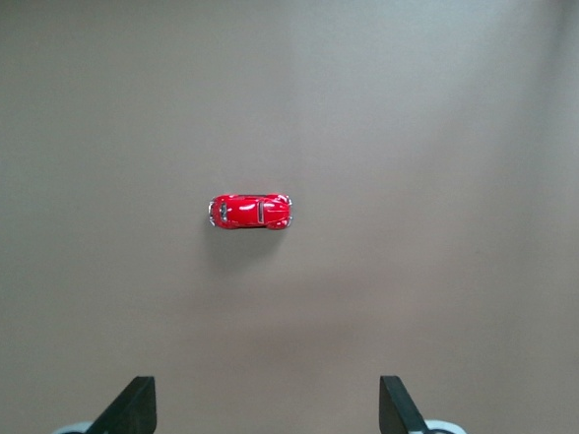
the red beetle toy sideways distance from gripper:
Left 43 millimeters
fingertip plane to the red beetle toy:
338 millimeters
